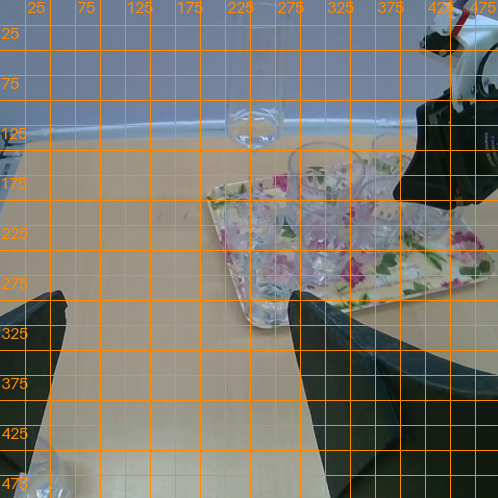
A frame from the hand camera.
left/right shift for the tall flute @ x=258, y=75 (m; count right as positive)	+0.066
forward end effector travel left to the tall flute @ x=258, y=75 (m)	0.284
